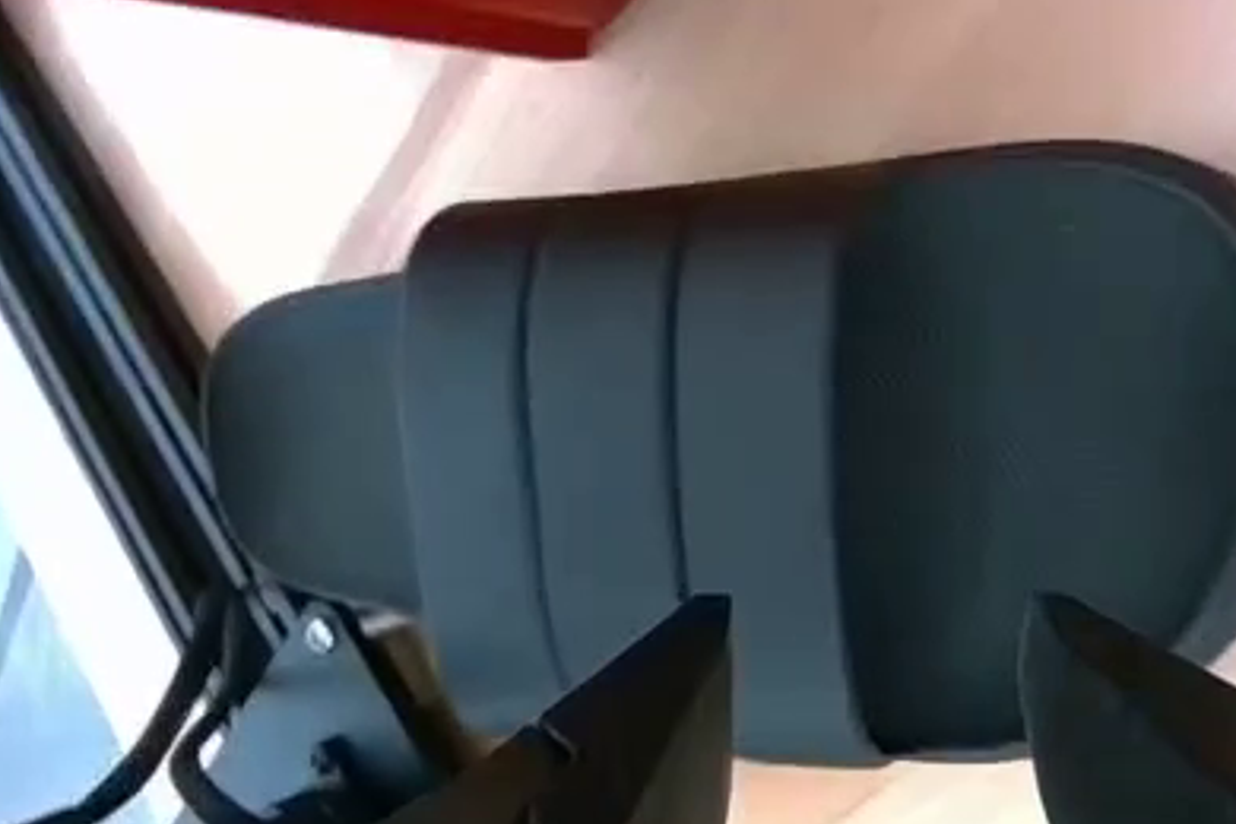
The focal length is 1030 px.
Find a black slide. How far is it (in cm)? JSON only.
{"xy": [882, 397], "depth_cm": 14.8}
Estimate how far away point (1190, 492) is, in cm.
14.4
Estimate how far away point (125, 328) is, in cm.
33.7
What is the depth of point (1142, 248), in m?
0.143
